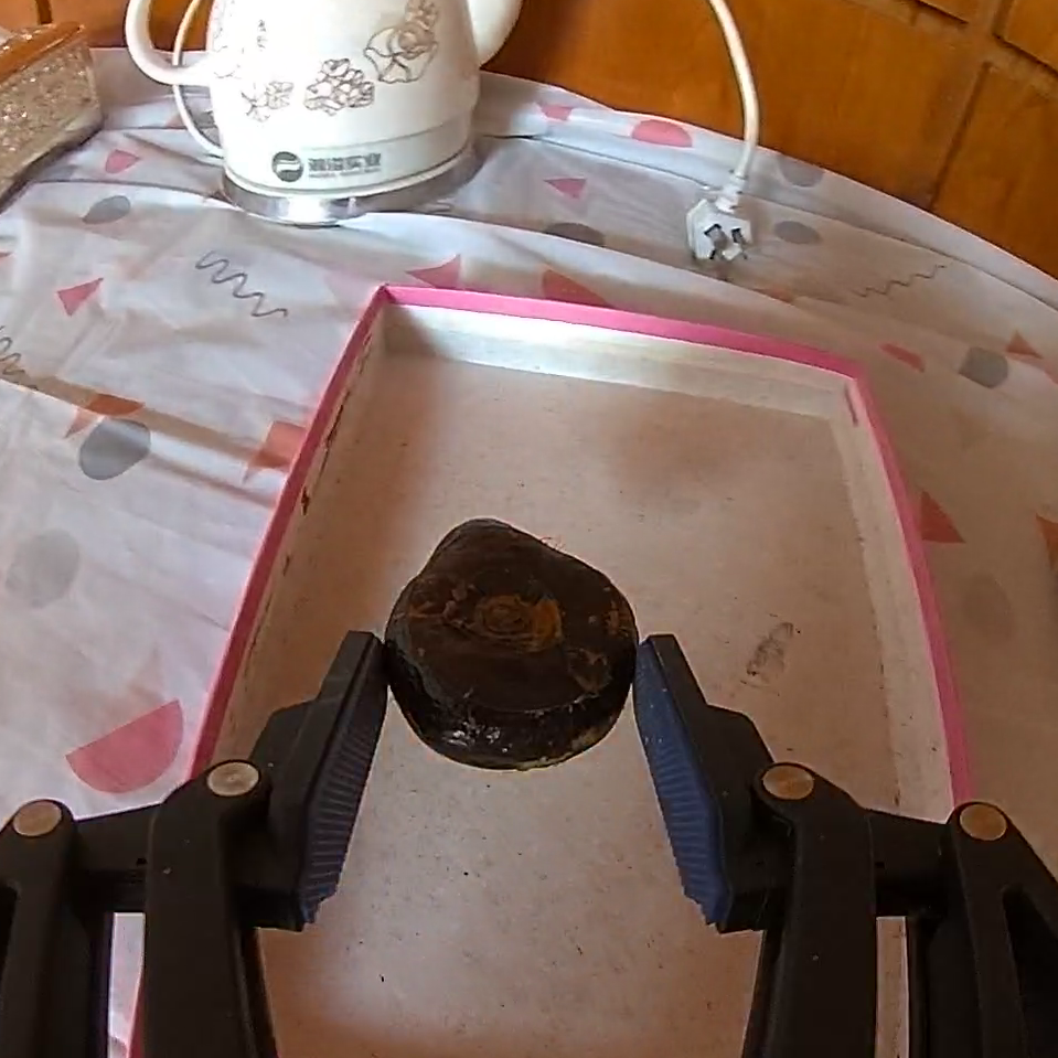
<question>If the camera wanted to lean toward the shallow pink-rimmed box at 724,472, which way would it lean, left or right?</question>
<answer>right</answer>
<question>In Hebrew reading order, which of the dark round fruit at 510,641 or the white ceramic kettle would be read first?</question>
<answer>the dark round fruit</answer>
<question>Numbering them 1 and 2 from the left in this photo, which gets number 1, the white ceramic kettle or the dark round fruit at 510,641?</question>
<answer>the white ceramic kettle</answer>
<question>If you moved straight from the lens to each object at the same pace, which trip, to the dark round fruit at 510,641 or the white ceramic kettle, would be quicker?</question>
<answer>the dark round fruit</answer>
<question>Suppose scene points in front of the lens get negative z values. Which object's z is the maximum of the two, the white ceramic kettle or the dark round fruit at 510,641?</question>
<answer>the dark round fruit</answer>
